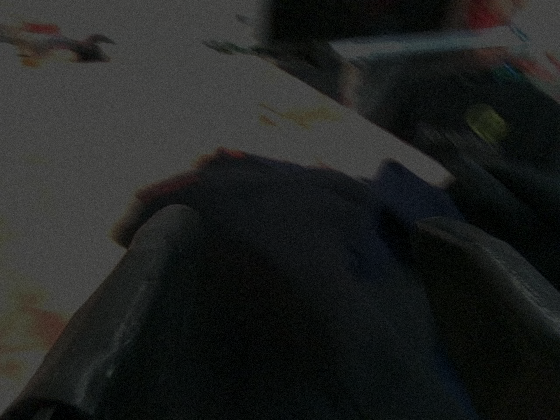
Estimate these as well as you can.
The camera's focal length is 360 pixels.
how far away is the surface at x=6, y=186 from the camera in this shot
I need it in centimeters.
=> I'd estimate 32.0 cm.
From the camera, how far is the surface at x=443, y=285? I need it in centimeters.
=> The camera is 8.5 cm from the surface at x=443, y=285.
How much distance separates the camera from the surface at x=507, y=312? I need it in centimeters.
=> It's 6.3 cm away.
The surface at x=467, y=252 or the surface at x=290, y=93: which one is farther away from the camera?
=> My answer is the surface at x=290, y=93.
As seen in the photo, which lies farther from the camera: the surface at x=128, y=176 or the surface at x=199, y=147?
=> The surface at x=199, y=147 is the farther one.
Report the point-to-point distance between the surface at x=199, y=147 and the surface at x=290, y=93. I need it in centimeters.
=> Straight line: 24.1 cm.
